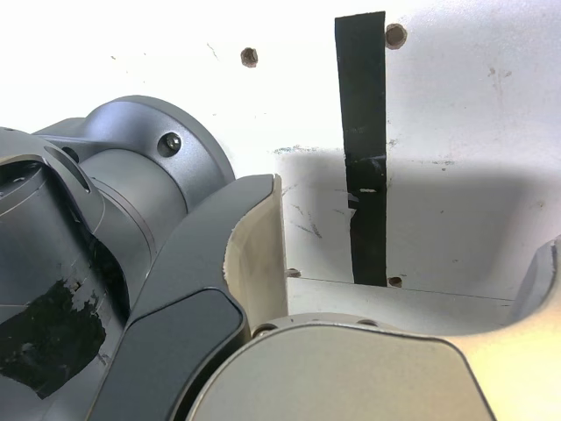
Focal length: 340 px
From where this photo was taken, how far away is the spot at (510,34)? (in cm) Tell me briefly.
=> About 12.7 centimetres from the camera.
The spot at (510,34) and the spot at (30,52): distance? (in cm) Tell me briefly.
=> Around 24.4 centimetres.
Answer this for the image: the spot at (39,167) closer to the camera than the spot at (329,63)?
=> yes
